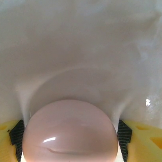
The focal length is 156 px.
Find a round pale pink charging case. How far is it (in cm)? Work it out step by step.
Position in the image: (70, 132)
Opposite edges: (24, 130), (115, 130)
Size in pixels = 115 - 24 = 91 px
Real size ≈ 5.0 cm
Depth = focal length * real size / size in pixels = 156 * 5.0 / 91 = 8.6 cm
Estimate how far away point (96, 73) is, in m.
0.08
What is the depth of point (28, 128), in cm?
8.4
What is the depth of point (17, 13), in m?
0.07
